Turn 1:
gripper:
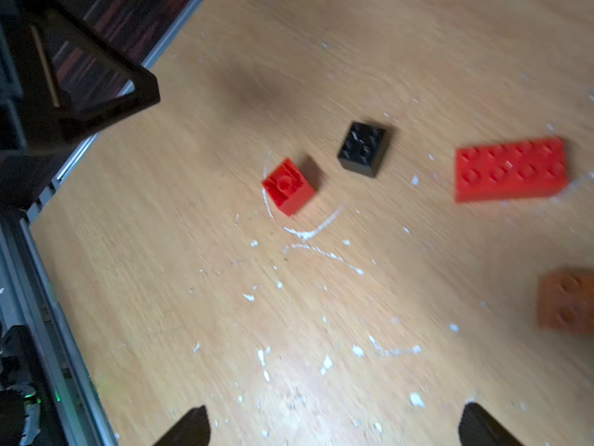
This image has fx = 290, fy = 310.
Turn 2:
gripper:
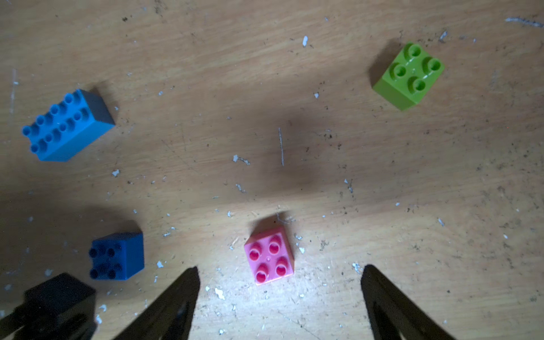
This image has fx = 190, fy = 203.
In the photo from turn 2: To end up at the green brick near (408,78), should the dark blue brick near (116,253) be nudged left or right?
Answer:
right
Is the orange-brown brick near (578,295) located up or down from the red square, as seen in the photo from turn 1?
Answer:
down
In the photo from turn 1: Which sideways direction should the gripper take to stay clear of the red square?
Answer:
right
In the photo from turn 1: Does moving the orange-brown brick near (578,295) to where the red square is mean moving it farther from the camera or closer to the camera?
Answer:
farther
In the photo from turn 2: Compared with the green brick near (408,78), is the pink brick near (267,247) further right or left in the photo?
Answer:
left
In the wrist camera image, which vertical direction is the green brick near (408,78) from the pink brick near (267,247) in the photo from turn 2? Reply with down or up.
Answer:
up
